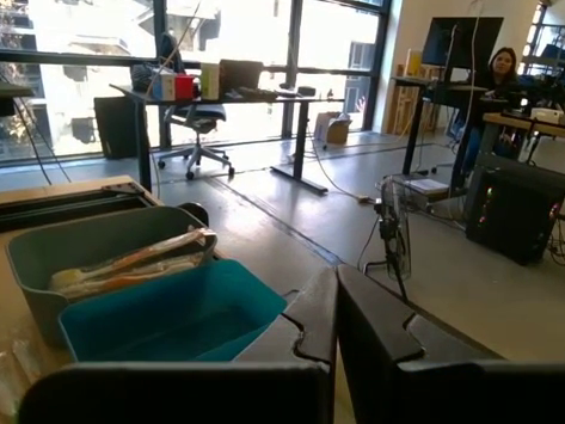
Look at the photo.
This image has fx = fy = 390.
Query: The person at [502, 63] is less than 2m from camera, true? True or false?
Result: false
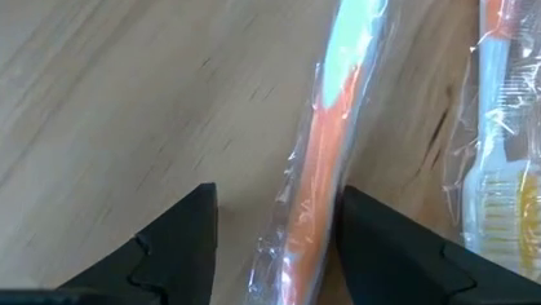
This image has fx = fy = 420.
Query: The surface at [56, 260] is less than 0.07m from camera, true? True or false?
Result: false
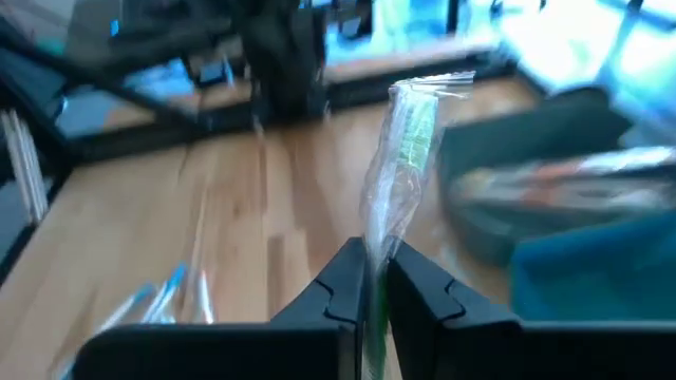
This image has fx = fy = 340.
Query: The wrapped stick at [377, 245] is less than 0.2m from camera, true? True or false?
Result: true
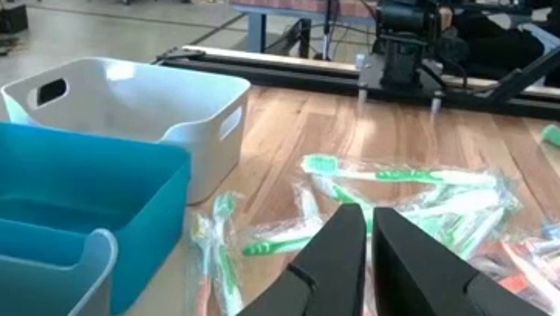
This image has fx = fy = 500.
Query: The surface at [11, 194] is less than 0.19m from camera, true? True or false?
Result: false
